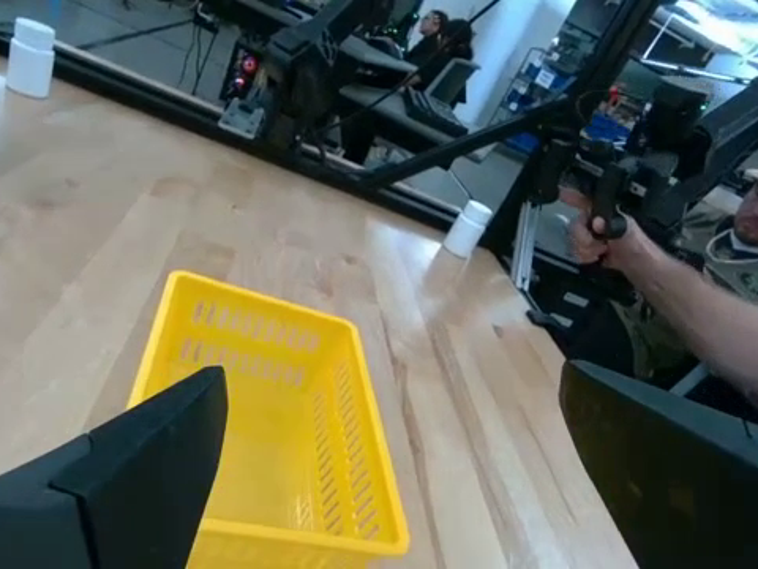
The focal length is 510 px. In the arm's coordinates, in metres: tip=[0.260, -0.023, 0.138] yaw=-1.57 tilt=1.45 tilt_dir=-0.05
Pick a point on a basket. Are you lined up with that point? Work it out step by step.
Basket: at (302, 506)
Where the gripper would land if lowered vertically: below the picture
Error right in the picture: about 0.031 m
Error up in the picture: about 0.091 m
Picture right, in the arm's axes = (cos(yaw), sin(yaw)) = (cos(-1.57), sin(-1.57)) = (0.001, -1.000)
Picture up, in the arm's axes = (-sin(yaw), cos(yaw)) = (1.000, 0.001)
Move = error right * picture right + error up * picture up = 0.031 * (0.001, -1.000) + 0.091 * (1.000, 0.001) = (0.091, -0.031) m
Target = tip + move = (0.260, -0.023) + (0.091, -0.031) = (0.351, -0.054) m
Distance to move = sqrt(0.091^2 + (-0.031)^2) = 0.096 m
Lined up (within 0.02 m)? 0.096 >= 0.02, so no
